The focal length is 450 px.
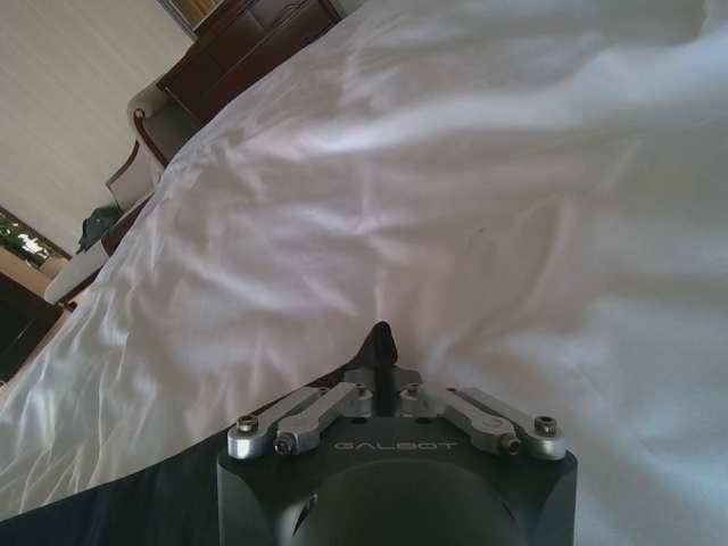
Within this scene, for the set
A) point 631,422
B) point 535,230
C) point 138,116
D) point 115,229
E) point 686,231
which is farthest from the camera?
point 138,116

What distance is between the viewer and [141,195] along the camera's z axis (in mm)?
3574

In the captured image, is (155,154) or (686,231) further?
(155,154)

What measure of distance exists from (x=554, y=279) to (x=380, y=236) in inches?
6.60

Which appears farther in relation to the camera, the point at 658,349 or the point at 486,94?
the point at 486,94

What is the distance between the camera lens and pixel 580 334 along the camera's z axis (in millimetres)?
177

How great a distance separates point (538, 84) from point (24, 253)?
555.2 centimetres

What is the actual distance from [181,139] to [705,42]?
10.373 ft

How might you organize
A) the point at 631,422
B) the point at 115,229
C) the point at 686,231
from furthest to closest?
1. the point at 115,229
2. the point at 686,231
3. the point at 631,422

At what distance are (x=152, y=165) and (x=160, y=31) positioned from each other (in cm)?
93.3

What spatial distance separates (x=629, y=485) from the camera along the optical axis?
0.140 m

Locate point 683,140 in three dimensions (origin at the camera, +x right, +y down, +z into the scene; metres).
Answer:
(0.154, -0.065, 0.210)

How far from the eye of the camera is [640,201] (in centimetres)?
19.7

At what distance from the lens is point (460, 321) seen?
8.87 inches

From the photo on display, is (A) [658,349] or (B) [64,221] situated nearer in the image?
(A) [658,349]

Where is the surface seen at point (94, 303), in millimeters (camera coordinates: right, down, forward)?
(-466, 48, 781)

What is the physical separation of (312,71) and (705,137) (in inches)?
32.61

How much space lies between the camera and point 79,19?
294.5cm

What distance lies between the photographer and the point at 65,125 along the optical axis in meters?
3.364

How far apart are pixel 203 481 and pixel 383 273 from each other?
0.575ft

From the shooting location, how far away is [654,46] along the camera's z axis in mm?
247

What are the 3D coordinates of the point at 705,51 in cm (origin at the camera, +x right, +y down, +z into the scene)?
(17.7, -11.5, 22.6)

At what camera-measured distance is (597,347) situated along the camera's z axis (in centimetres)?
17.0
